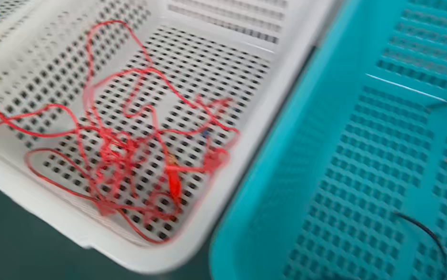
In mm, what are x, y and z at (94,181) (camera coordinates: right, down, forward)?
(-139, 43, 326)

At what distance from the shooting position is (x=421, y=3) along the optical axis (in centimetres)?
37.4

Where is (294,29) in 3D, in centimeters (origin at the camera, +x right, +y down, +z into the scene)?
(8.1, -12.2, 41.7)

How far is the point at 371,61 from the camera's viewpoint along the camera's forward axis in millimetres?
415

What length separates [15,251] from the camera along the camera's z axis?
285 mm

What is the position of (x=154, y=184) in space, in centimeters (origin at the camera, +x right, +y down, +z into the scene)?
(-7.4, 4.4, 33.1)

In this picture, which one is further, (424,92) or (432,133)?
(424,92)

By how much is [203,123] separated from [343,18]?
165 mm

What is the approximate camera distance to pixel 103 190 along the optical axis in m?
0.321

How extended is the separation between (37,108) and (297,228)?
0.981 ft

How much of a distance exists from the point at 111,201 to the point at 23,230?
0.316 feet

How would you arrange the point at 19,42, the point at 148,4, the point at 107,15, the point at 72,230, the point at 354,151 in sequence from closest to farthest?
the point at 72,230 < the point at 19,42 < the point at 354,151 < the point at 107,15 < the point at 148,4

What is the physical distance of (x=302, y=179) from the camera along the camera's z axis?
12.77 inches

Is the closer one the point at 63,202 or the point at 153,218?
the point at 63,202

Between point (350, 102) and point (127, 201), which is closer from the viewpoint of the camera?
point (127, 201)

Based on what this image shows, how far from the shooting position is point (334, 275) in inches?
11.57

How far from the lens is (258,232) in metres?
0.236

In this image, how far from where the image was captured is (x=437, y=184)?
35.0cm

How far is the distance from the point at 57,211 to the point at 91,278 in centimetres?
10.4

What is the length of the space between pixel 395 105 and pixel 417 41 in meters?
0.065

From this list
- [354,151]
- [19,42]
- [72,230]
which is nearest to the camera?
[72,230]

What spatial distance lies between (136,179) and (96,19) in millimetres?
197

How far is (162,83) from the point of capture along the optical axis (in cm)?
41.0
